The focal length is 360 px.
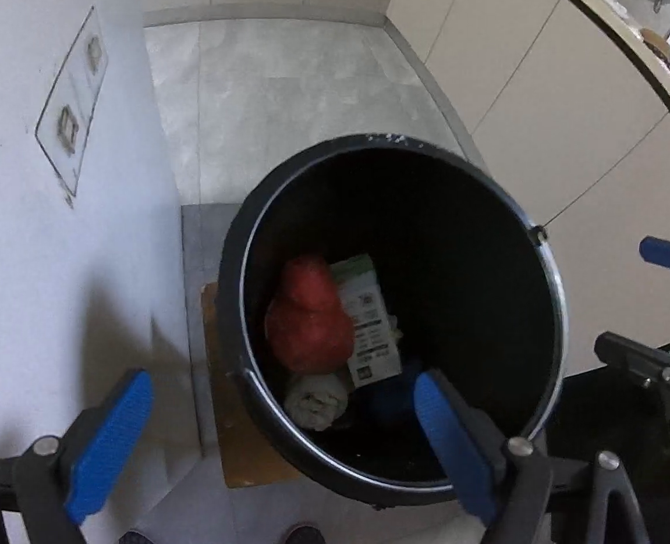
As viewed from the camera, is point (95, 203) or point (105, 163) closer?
point (95, 203)

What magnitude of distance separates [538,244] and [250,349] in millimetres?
226

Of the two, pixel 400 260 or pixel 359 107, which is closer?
pixel 400 260

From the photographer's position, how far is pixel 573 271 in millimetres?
847

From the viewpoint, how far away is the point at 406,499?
151 mm

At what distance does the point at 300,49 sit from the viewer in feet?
4.300

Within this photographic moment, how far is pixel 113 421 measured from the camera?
0.238ft

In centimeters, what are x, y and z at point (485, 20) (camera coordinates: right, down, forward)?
(55.3, -84.6, 91.4)

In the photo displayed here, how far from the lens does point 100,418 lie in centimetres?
7.0

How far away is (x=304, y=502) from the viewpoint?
0.704 meters

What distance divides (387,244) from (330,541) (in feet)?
2.461

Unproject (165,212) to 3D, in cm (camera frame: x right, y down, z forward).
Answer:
(-33.2, -12.1, 63.8)

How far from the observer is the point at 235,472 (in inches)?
13.46

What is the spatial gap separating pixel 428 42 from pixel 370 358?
57.37 inches

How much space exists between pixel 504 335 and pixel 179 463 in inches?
19.90

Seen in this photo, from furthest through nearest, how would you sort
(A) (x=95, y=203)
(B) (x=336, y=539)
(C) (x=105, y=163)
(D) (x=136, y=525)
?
(B) (x=336, y=539)
(D) (x=136, y=525)
(C) (x=105, y=163)
(A) (x=95, y=203)

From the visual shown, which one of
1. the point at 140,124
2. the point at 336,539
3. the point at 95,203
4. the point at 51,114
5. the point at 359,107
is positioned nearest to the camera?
the point at 51,114

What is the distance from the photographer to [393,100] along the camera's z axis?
1.291m

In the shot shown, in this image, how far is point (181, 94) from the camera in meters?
1.074

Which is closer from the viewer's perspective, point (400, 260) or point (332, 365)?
point (332, 365)

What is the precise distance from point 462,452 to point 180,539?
855 mm

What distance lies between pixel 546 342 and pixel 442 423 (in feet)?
0.609

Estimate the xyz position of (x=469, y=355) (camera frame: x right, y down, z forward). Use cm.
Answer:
(12.8, 7.6, 31.2)
